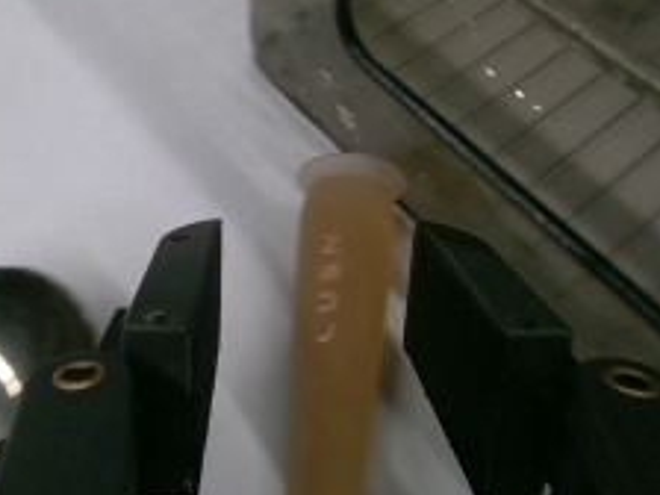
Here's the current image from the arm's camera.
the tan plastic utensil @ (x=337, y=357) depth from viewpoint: 10.7 centimetres.
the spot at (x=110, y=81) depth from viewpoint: 14.8 centimetres.
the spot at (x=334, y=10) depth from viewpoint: 11.0 centimetres.
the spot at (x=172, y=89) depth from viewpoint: 14.7 centimetres.
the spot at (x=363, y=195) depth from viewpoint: 12.0 centimetres.
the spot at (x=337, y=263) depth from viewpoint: 11.5 centimetres.
